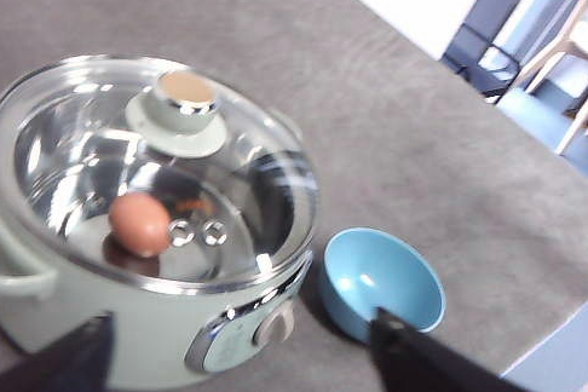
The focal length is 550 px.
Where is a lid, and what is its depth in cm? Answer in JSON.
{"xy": [87, 131], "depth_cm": 43.8}
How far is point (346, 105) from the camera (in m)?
0.82
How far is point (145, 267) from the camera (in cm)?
43.3
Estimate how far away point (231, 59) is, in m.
0.81
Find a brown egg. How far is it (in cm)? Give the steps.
Position in the image: (139, 218)
Edges: (139, 192), (139, 255)
Size in the image = 255 − 192 = 63 px
Actual size ≈ 5.1 cm
Depth = focal length × actual size / size in the image = 550 × 5.1 / 63 = 44.5 cm
